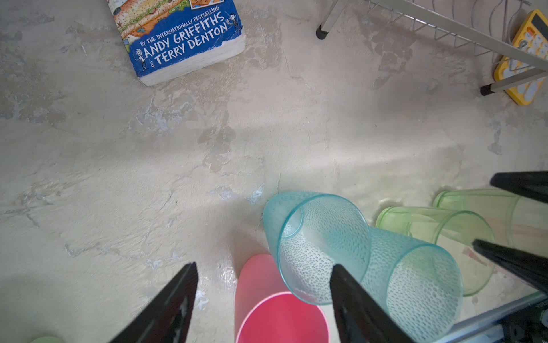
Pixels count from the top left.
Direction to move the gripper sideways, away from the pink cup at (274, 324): left.
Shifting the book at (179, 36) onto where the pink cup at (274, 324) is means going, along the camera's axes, 11 cm right, 30 cm down and 0 cm forward.
